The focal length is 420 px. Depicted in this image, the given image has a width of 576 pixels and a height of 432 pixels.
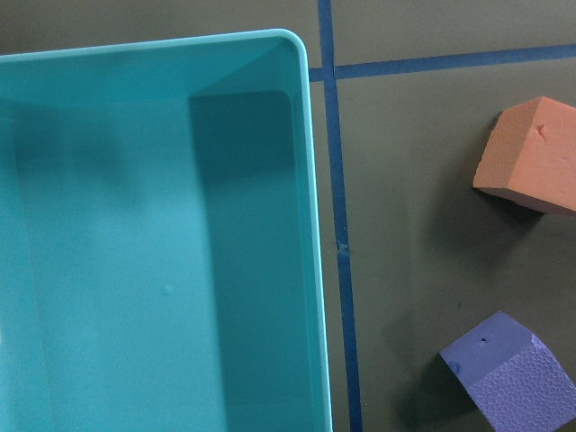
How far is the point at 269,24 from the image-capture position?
315 mm

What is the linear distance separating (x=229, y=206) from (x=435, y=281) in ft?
0.567

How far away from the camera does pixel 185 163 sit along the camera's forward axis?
32.6 centimetres

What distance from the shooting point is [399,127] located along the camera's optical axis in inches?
12.57

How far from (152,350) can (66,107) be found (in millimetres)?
204

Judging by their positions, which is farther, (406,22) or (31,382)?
(31,382)

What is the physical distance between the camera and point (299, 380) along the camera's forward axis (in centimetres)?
34.2

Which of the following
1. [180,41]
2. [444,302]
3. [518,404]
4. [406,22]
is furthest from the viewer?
[444,302]

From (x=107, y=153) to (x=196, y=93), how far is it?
8.5cm

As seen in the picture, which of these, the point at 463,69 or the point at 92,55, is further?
the point at 463,69

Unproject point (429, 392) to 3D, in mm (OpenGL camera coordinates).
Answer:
(115, -142, -340)

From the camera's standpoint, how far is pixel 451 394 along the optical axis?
34.0cm

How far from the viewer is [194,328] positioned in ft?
1.114

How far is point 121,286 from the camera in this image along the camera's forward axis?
0.337 m

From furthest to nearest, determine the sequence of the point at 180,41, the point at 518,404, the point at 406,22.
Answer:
the point at 406,22 → the point at 518,404 → the point at 180,41

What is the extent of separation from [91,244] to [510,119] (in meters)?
0.329

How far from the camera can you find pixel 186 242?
13.08 inches

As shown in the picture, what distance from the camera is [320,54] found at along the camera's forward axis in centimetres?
31.6

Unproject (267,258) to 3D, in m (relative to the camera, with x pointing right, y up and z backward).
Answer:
(-0.016, -0.032, -0.332)

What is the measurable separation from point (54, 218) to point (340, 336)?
0.812 ft

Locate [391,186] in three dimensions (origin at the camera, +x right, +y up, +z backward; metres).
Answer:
(0.080, 0.025, -0.324)

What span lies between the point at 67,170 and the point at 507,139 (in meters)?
0.327

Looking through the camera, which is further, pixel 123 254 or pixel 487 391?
pixel 123 254
